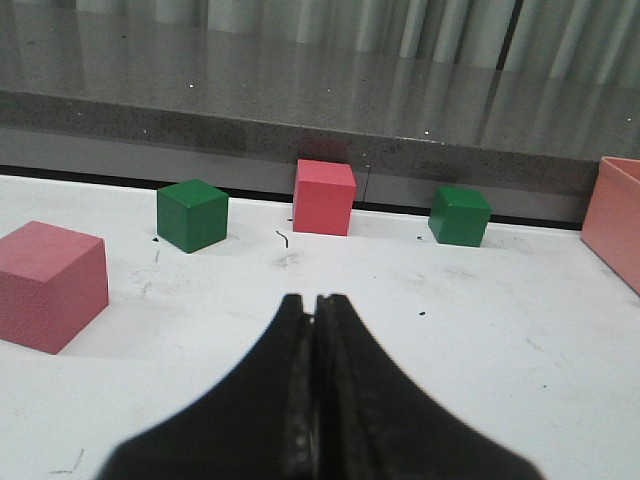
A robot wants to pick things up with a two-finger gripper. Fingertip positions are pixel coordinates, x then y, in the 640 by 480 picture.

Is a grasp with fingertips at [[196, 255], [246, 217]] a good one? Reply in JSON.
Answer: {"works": false, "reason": "slips"}

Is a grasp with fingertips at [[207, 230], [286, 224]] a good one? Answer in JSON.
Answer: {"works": false, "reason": "finger_hits_object"}

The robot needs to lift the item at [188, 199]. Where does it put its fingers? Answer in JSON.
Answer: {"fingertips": [[166, 242], [229, 209]]}

